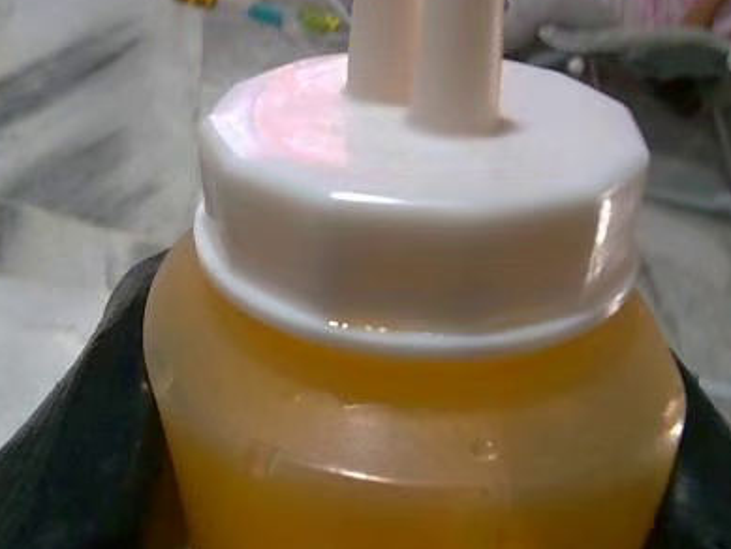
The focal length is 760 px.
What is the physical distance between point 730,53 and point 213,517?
4.708 feet

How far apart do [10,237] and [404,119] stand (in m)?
1.012

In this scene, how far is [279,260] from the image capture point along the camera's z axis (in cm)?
5.7

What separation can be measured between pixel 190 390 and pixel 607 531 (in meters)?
0.034

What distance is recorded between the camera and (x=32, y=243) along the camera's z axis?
964mm

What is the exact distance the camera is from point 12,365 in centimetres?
86.7

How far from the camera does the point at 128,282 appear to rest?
7.5cm

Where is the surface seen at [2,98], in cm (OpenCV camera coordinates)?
(-54.9, -26.6, 108.6)

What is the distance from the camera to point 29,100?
110.0 cm

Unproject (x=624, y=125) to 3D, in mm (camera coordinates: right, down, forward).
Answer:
(22, -13, 68)

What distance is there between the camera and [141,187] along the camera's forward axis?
107.4cm

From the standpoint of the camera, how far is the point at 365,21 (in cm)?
6.4

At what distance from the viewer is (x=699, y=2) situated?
1.359 meters

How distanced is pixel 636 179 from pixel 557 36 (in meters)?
1.308
